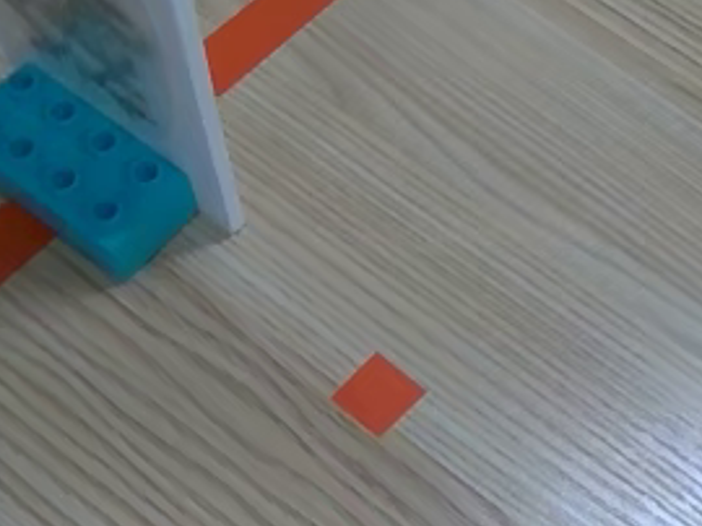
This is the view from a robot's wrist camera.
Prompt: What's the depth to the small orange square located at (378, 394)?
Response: Somewhere near 29.8 cm.

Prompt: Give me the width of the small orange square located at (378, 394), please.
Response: It measures about 1.9 cm.

